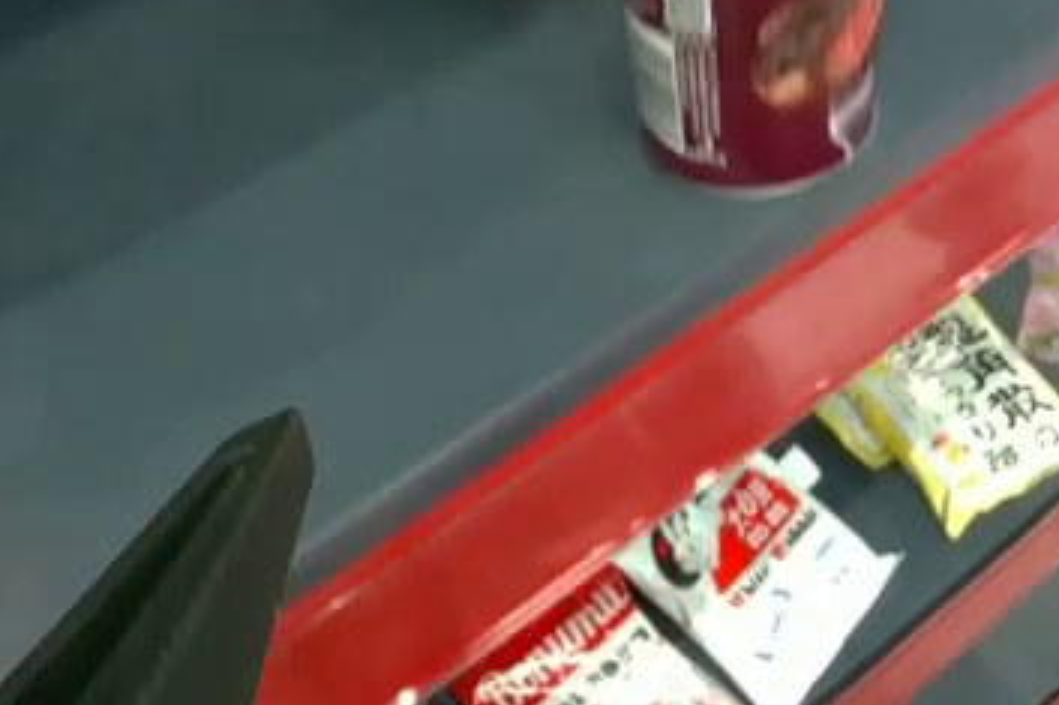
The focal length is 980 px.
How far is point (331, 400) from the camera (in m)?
0.249
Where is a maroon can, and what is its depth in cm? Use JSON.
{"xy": [754, 13], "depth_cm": 21.9}
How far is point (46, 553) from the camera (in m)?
0.239
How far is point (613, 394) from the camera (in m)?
0.239
